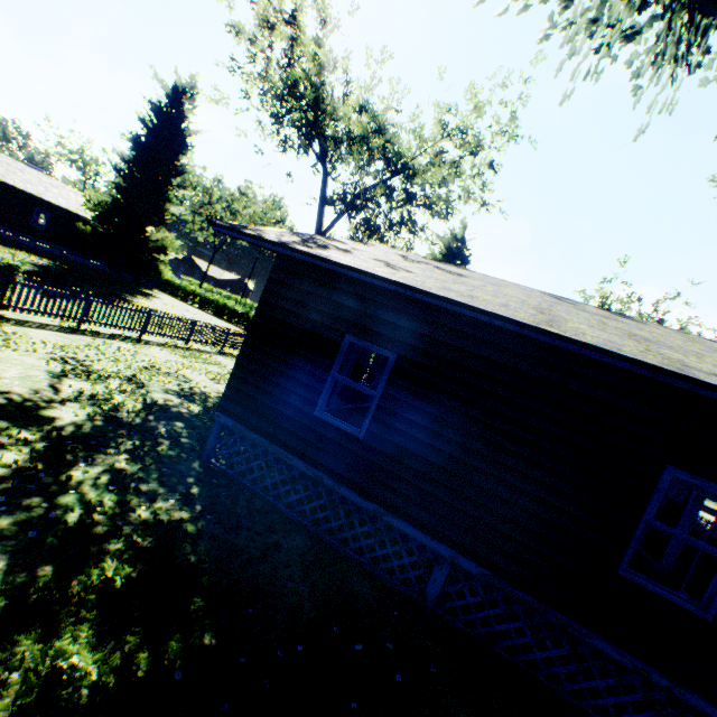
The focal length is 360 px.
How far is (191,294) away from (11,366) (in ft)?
119

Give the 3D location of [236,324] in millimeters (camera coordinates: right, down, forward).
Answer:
(-13043, -3667, 38469)

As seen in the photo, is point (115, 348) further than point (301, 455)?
Yes

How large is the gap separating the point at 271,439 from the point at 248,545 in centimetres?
191

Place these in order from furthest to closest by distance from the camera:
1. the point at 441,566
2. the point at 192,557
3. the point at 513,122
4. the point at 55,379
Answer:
the point at 513,122 → the point at 55,379 → the point at 441,566 → the point at 192,557

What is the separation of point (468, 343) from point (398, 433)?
74.0 inches

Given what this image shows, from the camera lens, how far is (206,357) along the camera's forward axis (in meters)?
16.7

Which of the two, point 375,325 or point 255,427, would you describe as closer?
point 375,325

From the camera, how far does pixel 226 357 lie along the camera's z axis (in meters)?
19.0

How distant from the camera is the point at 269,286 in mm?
7242

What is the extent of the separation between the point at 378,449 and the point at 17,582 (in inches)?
180

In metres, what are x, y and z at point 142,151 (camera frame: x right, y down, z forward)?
(-19.78, -18.95, 32.88)

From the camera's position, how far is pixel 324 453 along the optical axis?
647 centimetres

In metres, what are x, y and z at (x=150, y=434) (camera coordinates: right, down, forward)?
(-4.42, 1.61, 7.62)

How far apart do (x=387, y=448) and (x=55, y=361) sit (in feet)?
30.1

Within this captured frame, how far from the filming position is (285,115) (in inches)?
802

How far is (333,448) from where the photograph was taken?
6418 mm

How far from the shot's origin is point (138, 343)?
14.6 metres

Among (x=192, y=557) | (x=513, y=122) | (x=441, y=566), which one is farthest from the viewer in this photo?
(x=513, y=122)

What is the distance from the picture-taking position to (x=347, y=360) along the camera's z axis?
39.2 feet

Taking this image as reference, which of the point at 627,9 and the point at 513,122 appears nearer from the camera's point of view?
the point at 627,9

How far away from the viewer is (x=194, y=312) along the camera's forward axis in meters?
34.9

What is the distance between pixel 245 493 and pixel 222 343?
14.8 metres
